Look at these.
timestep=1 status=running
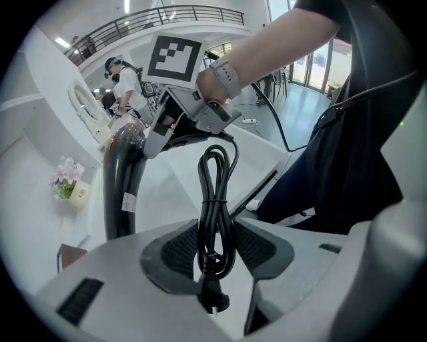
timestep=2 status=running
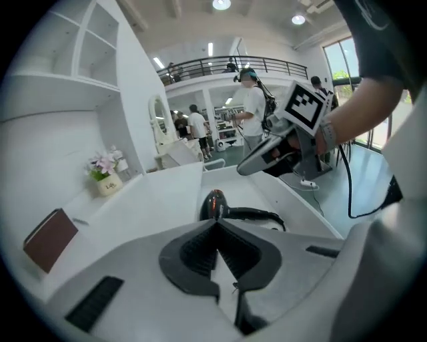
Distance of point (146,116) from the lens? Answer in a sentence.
It's about 1016 millimetres away.
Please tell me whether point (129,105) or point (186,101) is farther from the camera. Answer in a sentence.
Point (186,101) is the more distant one.
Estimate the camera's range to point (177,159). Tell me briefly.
656 millimetres or so.
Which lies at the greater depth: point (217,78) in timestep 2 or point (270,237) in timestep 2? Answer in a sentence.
Point (217,78) in timestep 2, it's more distant.
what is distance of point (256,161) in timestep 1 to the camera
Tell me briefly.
352 millimetres.
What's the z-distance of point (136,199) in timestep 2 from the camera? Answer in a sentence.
I'd estimate 300 millimetres.
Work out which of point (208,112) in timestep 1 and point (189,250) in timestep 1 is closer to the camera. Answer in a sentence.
That would be point (189,250) in timestep 1.
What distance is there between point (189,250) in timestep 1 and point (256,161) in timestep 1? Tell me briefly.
About 339 millimetres.
